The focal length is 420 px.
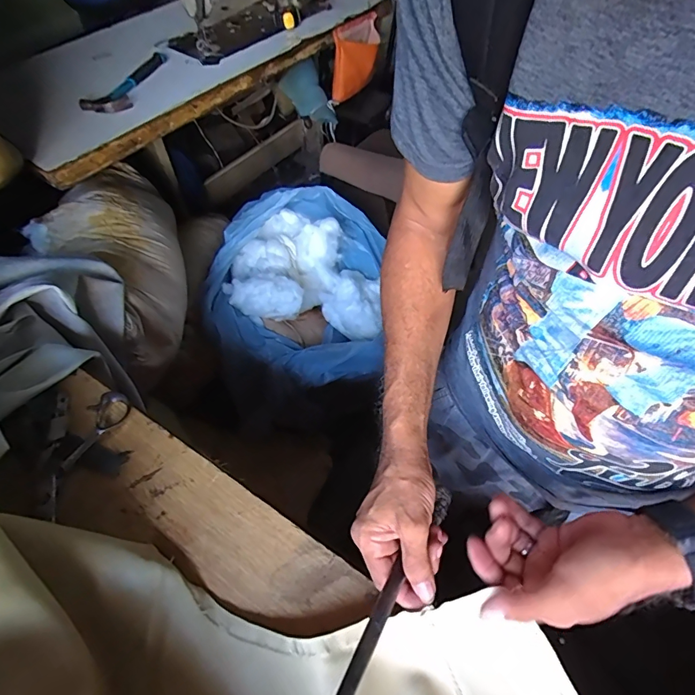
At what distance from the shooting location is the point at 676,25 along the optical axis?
0.160m

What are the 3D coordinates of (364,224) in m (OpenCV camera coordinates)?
(0.042, -0.298, 1.015)

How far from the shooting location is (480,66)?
234mm

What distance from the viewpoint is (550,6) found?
18.3 centimetres

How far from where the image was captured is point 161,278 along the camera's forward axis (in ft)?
2.673

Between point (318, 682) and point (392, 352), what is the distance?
10.97 inches

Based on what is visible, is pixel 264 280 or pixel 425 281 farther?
pixel 264 280

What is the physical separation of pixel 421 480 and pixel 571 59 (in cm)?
30.6

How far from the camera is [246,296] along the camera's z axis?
909 mm

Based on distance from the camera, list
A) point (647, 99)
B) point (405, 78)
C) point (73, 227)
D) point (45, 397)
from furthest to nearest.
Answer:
point (73, 227) > point (45, 397) > point (405, 78) > point (647, 99)

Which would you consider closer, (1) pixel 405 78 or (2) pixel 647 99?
(2) pixel 647 99

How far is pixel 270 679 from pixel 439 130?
45.4 centimetres

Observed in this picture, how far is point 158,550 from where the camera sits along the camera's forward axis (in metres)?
0.405

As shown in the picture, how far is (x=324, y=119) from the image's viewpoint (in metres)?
1.368

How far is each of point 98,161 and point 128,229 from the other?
0.575 ft

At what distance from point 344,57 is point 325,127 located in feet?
0.662

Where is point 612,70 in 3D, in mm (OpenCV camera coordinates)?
(115, -120, 182)

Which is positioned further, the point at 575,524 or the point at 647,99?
the point at 575,524

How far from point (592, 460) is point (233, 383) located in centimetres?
69.2

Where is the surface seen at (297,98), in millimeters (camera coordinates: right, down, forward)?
(-154, -774, 1304)

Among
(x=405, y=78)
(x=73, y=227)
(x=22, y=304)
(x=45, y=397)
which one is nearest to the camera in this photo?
(x=405, y=78)

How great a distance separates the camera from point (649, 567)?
0.284 m

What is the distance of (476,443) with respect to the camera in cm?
50.1
